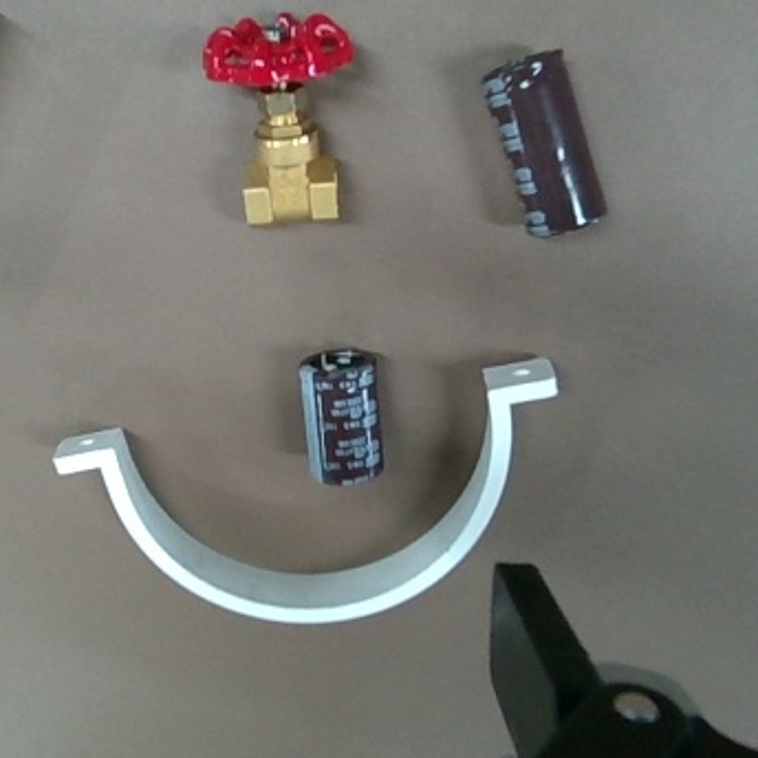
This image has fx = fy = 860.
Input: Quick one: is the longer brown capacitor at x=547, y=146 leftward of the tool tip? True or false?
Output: false
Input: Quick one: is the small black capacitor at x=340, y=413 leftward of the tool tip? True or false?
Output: false
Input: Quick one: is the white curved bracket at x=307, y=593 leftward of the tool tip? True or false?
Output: false
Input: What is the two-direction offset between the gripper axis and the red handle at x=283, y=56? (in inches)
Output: The sideways and vertical offset from the gripper's axis to the red handle at x=283, y=56 is 0.3 in to the right and 5.0 in up.
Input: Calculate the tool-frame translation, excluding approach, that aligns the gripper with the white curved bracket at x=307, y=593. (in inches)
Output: It's 0.6 in to the right and 3.3 in down.
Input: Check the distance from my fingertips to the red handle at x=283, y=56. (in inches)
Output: Estimated at 7.1 in.
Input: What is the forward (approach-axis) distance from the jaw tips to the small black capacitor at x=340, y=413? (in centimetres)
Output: About 16.0 cm along the axis.
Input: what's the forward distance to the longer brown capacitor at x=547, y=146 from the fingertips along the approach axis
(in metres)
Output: 0.142 m.
